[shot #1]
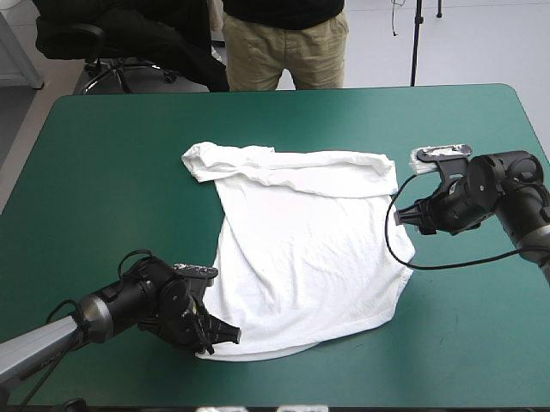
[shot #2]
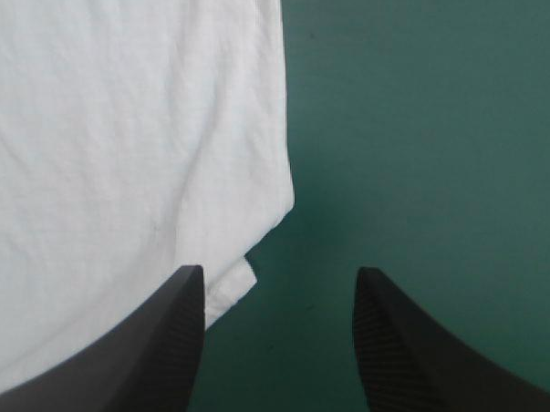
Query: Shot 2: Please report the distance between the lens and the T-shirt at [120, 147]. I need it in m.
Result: 0.247
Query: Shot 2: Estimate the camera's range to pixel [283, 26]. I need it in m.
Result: 0.242
